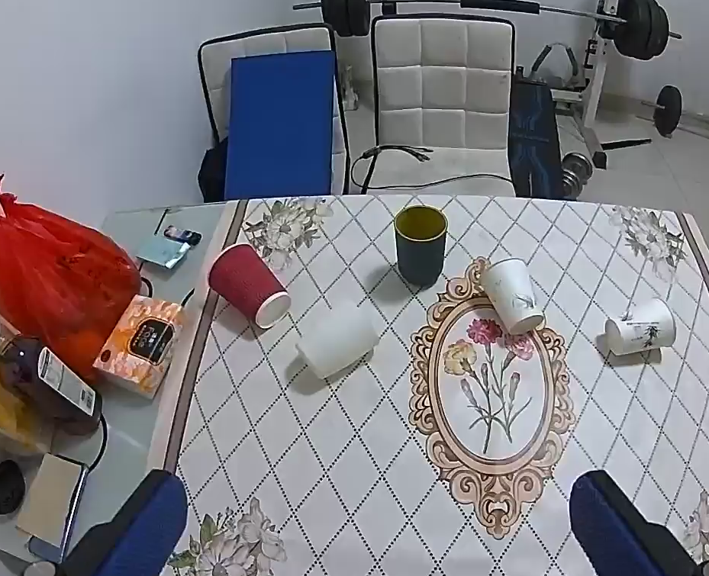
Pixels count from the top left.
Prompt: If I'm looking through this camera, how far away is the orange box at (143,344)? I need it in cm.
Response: 62.9 centimeters

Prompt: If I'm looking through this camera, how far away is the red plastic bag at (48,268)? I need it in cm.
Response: 59.0 centimeters

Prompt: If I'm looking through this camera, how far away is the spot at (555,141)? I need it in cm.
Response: 184.0 centimeters

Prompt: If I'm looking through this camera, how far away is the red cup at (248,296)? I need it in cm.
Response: 65.1 centimeters

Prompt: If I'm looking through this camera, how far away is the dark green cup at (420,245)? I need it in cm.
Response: 63.3 centimeters

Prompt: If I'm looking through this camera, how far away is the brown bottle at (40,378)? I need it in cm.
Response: 49.4 centimeters

